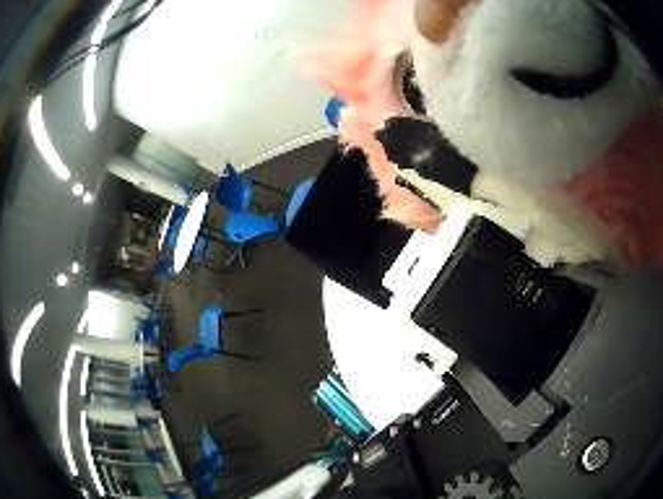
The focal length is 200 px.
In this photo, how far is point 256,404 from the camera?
1.640m

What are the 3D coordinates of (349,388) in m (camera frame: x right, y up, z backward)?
(0.040, -0.368, -0.442)

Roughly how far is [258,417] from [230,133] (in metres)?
4.004

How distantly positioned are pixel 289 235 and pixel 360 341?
1.093ft

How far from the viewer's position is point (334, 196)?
14.55 inches

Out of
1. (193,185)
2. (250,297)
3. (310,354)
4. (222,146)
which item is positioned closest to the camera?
(310,354)

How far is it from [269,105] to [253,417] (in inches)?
147.65

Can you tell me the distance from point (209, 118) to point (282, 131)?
1.290m

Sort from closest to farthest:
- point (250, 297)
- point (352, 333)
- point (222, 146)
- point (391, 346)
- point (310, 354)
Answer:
point (391, 346)
point (352, 333)
point (310, 354)
point (250, 297)
point (222, 146)

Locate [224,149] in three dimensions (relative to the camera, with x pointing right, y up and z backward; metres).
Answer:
(-2.056, 1.905, -3.287)

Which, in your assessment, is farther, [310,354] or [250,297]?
[250,297]

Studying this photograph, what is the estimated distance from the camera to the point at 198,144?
318.4 centimetres

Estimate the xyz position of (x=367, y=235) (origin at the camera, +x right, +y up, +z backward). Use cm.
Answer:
(9.1, 3.7, -48.8)

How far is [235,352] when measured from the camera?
2.054 metres

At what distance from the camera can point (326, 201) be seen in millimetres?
362

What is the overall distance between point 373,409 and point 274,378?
5.315ft

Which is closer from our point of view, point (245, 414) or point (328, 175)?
point (328, 175)

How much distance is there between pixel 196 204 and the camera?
6.941 ft

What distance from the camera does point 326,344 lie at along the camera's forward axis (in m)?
1.443

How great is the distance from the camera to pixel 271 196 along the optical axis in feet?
8.978

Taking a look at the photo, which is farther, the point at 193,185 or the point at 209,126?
the point at 193,185

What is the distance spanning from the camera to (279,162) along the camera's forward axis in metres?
3.057

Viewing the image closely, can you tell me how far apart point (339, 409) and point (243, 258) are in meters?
2.342
